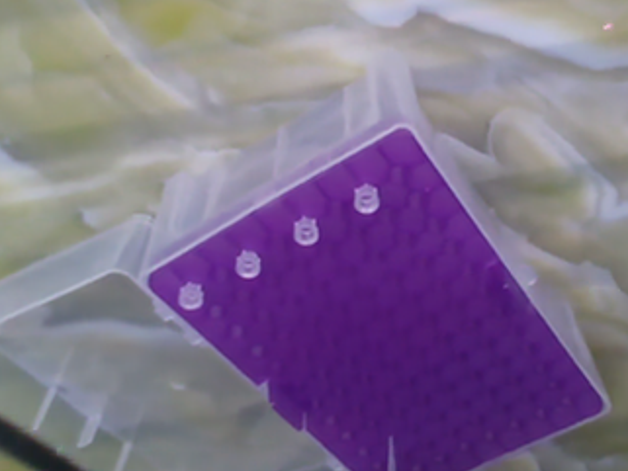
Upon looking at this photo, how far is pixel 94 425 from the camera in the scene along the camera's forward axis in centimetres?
31.8

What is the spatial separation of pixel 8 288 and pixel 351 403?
0.369ft

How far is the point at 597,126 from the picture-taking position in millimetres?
252

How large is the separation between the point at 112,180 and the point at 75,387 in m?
0.086

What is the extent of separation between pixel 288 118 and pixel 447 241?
60 millimetres

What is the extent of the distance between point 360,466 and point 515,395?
0.178 ft

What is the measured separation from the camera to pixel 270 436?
1.071 feet

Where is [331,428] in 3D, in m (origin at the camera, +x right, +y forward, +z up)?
(0.005, 0.263, -0.058)

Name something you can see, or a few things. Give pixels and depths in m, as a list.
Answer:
- purple holder [382,311]: 0.235 m

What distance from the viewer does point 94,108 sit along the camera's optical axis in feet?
0.820

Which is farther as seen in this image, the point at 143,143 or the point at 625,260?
the point at 625,260

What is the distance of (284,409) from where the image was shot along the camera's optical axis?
25.7 cm

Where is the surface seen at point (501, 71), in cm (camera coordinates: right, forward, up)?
(5.2, 24.2, 4.5)

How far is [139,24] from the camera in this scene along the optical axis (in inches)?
9.28

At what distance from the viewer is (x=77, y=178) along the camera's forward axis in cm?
26.4

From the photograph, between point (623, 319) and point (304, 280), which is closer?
point (304, 280)

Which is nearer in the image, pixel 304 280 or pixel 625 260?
pixel 304 280

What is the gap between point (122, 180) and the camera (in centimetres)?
26.4
